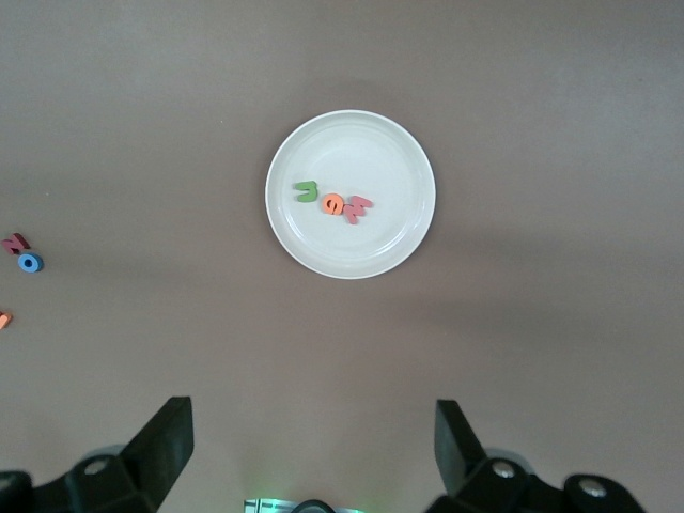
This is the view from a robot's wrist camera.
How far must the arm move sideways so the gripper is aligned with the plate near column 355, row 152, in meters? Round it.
0.03 meters to the right
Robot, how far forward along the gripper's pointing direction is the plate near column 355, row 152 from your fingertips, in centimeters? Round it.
34 centimeters
